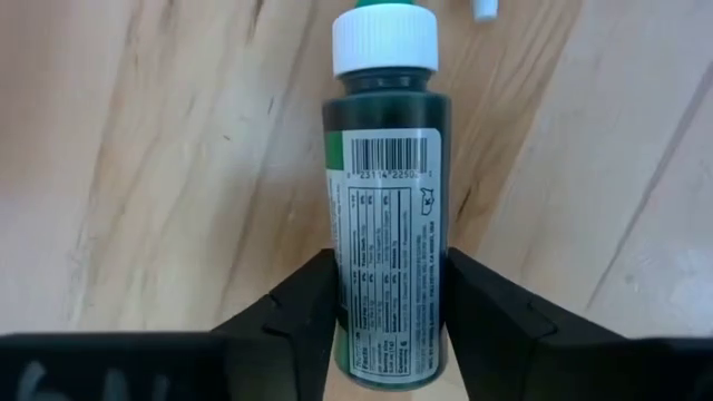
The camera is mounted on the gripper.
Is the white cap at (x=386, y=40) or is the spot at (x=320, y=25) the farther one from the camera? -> The spot at (x=320, y=25).
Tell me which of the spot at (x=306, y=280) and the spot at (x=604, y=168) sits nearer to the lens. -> The spot at (x=306, y=280).
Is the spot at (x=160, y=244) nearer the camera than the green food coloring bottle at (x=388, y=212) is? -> No.
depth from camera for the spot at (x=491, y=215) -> 11.8 cm.
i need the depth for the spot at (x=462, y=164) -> 11.6 cm.
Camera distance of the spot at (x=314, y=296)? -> 7.4 cm.
